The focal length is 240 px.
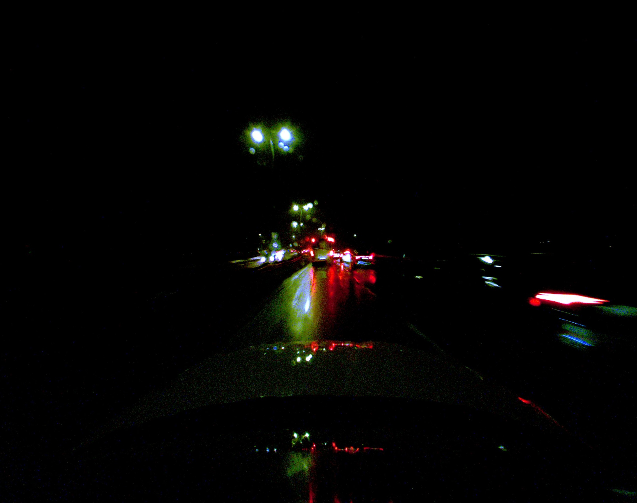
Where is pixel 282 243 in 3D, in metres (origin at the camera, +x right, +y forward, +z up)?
(-3.06, 17.78, 0.48)

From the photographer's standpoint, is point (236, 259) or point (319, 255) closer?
point (319, 255)

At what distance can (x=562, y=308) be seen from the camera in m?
2.95

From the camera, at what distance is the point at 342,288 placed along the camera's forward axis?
9.90m

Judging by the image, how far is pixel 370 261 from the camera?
823 inches

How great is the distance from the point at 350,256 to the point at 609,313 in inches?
1227

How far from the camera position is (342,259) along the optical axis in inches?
1336

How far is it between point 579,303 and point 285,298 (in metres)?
6.76

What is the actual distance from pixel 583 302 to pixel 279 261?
715 inches

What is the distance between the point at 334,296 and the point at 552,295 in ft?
19.3

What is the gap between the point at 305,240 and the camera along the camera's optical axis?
3345 centimetres

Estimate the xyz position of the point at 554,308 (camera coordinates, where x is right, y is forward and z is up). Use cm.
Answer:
(294, 302, -73)

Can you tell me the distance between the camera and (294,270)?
19223 mm

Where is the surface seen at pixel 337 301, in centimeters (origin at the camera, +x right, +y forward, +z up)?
(46, 735, -157)

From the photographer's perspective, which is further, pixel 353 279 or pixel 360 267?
pixel 360 267

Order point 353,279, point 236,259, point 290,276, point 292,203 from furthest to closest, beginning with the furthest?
point 236,259
point 292,203
point 290,276
point 353,279

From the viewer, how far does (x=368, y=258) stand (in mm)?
20862

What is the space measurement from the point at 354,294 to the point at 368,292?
1.93 ft

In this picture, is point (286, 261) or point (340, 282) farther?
point (286, 261)

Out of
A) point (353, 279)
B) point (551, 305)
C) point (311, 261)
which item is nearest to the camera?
point (551, 305)

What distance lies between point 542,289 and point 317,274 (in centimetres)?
2425

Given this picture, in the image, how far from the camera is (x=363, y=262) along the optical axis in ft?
68.3

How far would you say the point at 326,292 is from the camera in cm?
886
